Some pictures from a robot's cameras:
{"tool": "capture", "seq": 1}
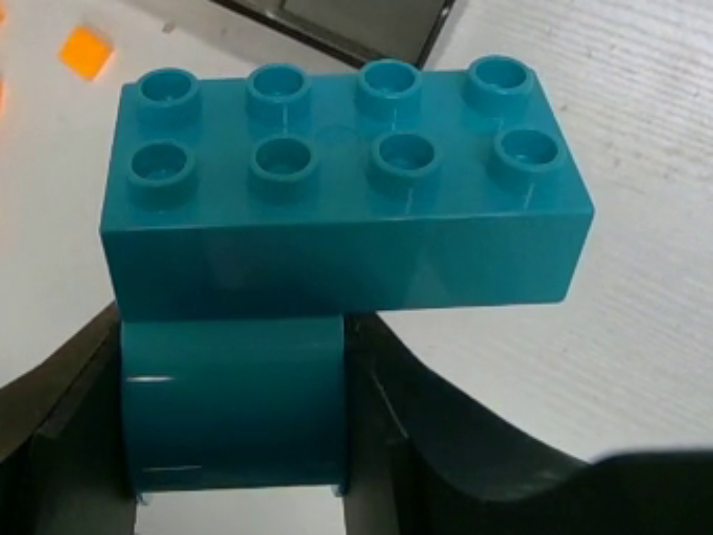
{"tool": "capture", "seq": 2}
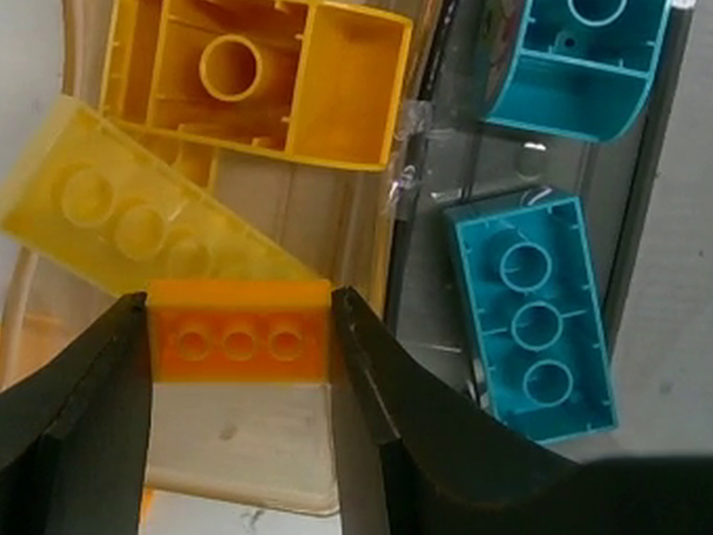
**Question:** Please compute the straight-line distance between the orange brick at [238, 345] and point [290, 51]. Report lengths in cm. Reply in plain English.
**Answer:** A straight line from the orange brick at [238, 345] to point [290, 51] would be 6.1 cm long.

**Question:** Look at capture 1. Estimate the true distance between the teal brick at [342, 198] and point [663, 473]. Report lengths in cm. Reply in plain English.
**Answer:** The Euclidean distance from the teal brick at [342, 198] to point [663, 473] measures 8.0 cm.

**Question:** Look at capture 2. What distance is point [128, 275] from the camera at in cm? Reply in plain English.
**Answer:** From where the picture was taken, point [128, 275] is about 17.8 cm away.

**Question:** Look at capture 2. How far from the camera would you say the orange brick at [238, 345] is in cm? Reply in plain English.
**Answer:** From where the picture was taken, the orange brick at [238, 345] is about 14.2 cm away.

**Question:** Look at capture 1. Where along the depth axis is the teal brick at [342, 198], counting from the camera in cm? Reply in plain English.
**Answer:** The range from the camera to the teal brick at [342, 198] is 11.3 cm.

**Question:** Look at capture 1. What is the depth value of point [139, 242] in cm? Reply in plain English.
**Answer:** From the lens, point [139, 242] is about 10.6 cm away.

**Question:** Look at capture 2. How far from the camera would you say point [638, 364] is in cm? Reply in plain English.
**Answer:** The camera is separated from point [638, 364] by 25.0 cm.

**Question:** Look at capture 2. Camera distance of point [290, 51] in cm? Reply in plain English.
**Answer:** From where the picture was taken, point [290, 51] is about 16.4 cm away.

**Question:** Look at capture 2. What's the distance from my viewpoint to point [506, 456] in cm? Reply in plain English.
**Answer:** The estimated depth of point [506, 456] from the camera is 7.9 cm.

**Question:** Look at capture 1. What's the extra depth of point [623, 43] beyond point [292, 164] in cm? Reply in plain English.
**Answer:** Point [623, 43] sits deeper in the scene than point [292, 164], by 19.2 cm.

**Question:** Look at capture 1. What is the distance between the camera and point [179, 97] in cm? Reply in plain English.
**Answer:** The camera sees point [179, 97] at a depth of 12.5 cm.

